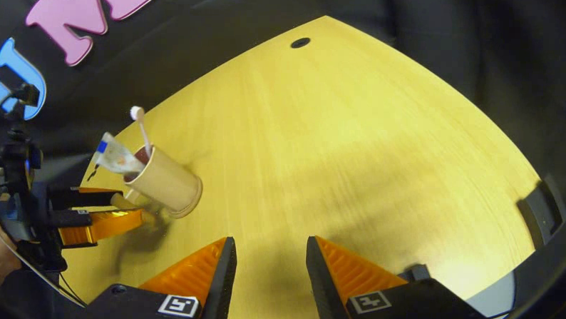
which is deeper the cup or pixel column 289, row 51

pixel column 289, row 51

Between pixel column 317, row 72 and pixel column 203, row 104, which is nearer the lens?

pixel column 317, row 72

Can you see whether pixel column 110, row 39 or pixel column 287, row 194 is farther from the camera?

pixel column 110, row 39

